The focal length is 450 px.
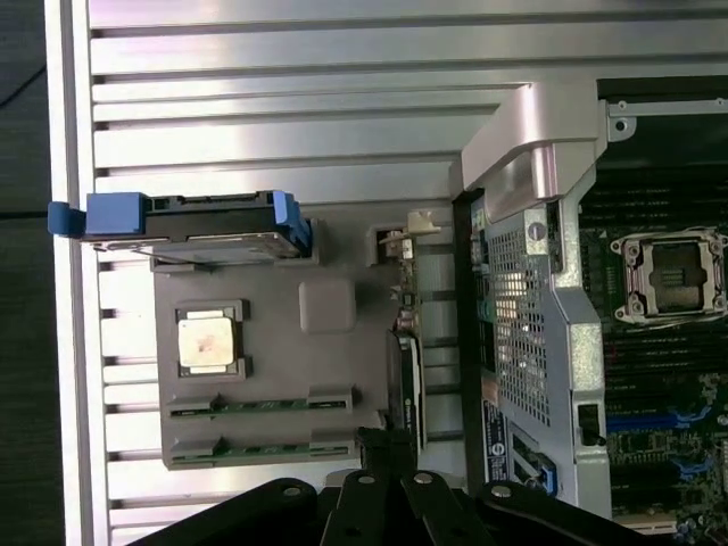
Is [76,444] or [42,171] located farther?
[42,171]

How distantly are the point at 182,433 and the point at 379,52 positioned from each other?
0.363 meters

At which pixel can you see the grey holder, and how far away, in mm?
[330,353], 370 mm

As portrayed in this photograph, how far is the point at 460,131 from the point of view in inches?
15.23

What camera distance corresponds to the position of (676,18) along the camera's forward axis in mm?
394

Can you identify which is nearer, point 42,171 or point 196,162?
point 196,162

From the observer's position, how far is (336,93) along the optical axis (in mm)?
385

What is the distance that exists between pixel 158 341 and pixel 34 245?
3.639 ft

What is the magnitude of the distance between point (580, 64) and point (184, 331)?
16.05 inches

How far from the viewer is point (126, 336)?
37.4 centimetres

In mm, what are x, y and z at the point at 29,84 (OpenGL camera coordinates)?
(-919, 533, -1218)

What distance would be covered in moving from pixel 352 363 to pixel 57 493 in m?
1.240

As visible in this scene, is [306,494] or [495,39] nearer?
[306,494]

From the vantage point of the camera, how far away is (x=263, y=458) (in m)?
0.363

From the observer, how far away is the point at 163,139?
38.0cm

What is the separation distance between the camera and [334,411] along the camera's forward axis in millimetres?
350

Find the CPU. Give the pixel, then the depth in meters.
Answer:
[212,341], 0.355 meters

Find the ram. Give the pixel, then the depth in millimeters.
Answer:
(264, 404), 360 millimeters

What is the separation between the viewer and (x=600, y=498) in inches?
8.35

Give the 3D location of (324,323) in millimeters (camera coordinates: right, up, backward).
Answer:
(-20, -24, -235)
